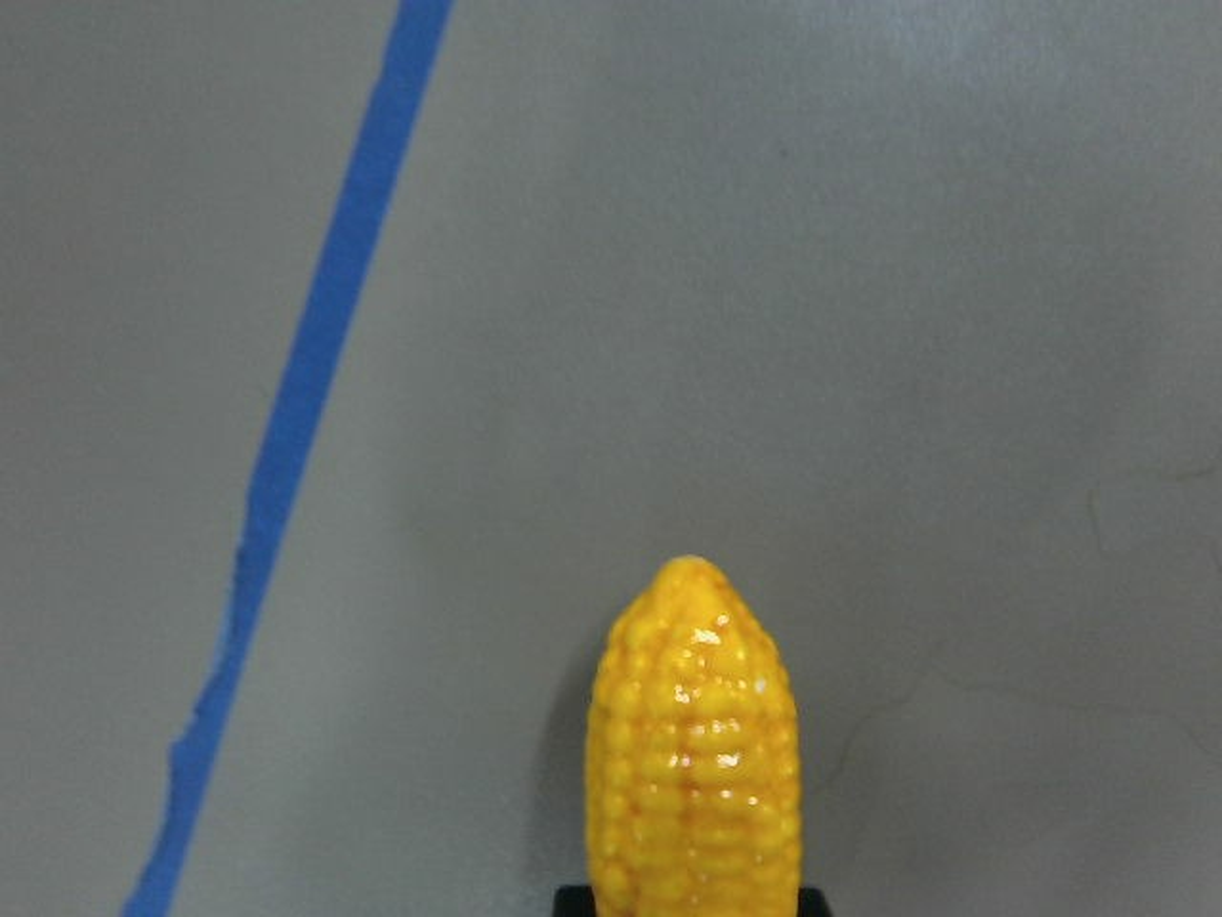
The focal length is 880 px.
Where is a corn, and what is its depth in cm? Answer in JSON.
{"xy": [694, 782], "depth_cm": 13.3}
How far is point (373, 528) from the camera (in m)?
0.181
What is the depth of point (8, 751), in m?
0.190
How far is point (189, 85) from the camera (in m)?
0.172
